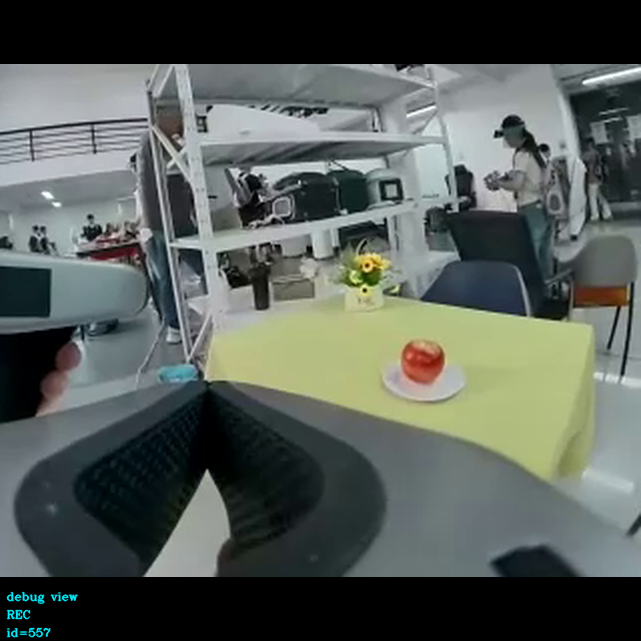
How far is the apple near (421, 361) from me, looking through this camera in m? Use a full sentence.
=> The apple near (421, 361) has a depth from the camera of 0.58 metres.
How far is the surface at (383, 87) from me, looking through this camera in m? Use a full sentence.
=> Along the camera's viewing axis, the surface at (383, 87) is 1.80 metres out.
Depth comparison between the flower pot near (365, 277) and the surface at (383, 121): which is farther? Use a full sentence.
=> Out of the flower pot near (365, 277) and the surface at (383, 121), the one further from the camera is the surface at (383, 121).
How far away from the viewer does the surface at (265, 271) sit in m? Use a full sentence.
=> Along the camera's viewing axis, the surface at (265, 271) is 1.34 metres out.
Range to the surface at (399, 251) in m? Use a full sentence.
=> The camera is separated from the surface at (399, 251) by 2.69 metres.
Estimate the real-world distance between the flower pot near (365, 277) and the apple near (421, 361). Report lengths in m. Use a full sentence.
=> The distance from the flower pot near (365, 277) to the apple near (421, 361) is 0.44 metres.
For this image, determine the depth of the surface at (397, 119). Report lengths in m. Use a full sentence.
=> Along the camera's viewing axis, the surface at (397, 119) is 2.32 metres out.
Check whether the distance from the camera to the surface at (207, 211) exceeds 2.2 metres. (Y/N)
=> N
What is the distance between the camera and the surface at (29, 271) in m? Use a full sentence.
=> The camera's distance to the surface at (29, 271) comes out to 0.08 metres.
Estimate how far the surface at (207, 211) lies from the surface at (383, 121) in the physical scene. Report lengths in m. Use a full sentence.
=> The distance separating the surface at (383, 121) and the surface at (207, 211) is roughly 2.14 metres.
